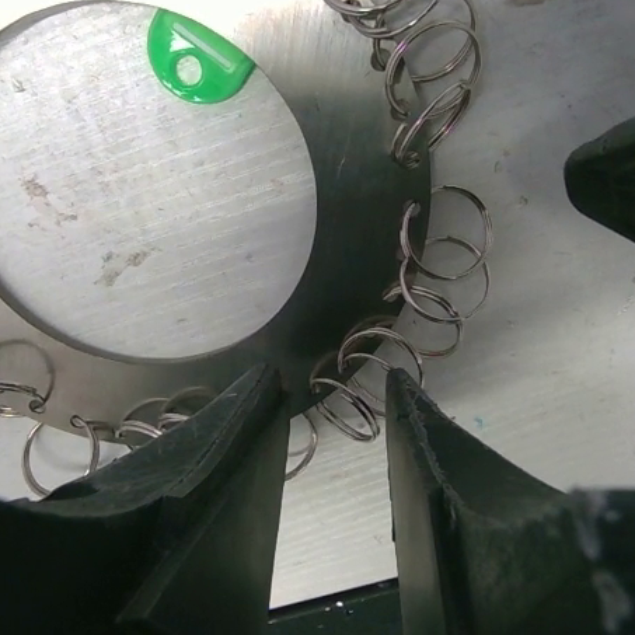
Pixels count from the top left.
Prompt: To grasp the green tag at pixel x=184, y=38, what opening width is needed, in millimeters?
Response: Around 22 millimeters, I'd say.

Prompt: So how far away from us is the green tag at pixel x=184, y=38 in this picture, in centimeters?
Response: That's 13.0 centimeters.

